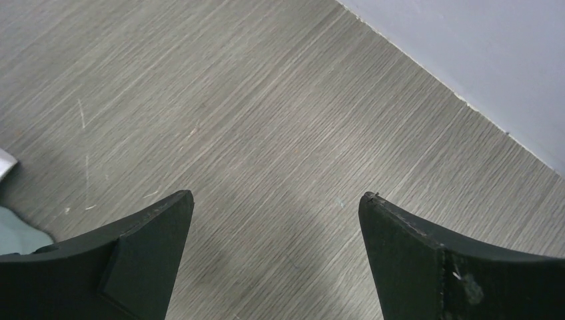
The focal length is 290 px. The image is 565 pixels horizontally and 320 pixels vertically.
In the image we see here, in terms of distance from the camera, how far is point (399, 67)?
0.255 meters

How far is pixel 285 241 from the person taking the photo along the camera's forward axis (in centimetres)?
22.0

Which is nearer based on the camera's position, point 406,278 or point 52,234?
point 406,278

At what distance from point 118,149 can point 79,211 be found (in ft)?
0.183

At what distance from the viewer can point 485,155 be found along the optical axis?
23.8 cm

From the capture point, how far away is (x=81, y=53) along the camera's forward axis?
255 millimetres

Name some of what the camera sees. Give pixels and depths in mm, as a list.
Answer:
- wall (480,53): 232 mm

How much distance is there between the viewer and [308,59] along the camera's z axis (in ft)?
0.840

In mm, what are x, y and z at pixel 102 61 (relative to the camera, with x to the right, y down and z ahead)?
(-157, -91, 254)

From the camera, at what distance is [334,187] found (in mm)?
230

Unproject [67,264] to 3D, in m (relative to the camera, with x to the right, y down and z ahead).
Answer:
(-0.047, 0.022, 0.063)

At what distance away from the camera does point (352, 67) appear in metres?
0.255

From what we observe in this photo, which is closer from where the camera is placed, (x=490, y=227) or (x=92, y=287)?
(x=92, y=287)

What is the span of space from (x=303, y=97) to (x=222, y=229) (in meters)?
0.127

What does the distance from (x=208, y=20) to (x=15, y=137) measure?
0.626 feet

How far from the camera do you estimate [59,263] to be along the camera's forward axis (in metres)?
0.061

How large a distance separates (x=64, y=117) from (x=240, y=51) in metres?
0.160

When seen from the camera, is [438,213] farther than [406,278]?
Yes
